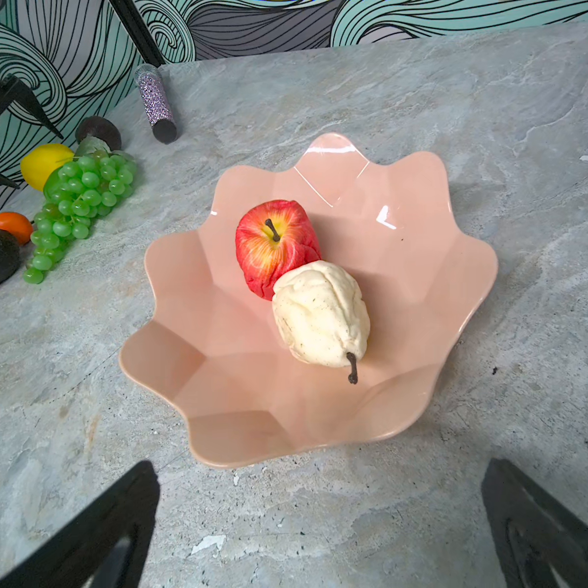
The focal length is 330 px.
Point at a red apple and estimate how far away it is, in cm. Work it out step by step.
Pixel: (275, 235)
Edge pixels: (239, 264), (314, 229)
Apparent span = √((314 − 239)² + (264 − 229)²) = 83 px
Actual span ≈ 6.0 cm
Distance from the camera = focal length × actual span / apparent span = 330 × 6.0 / 83 = 23.9 cm
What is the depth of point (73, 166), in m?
0.415
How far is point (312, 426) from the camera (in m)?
0.185
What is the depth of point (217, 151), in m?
0.469
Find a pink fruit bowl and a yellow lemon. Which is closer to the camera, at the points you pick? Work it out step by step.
Pink fruit bowl: at (262, 407), depth ≈ 21.4 cm
Yellow lemon: at (46, 158), depth ≈ 47.7 cm
Depths: 21.4 < 47.7
Answer: pink fruit bowl
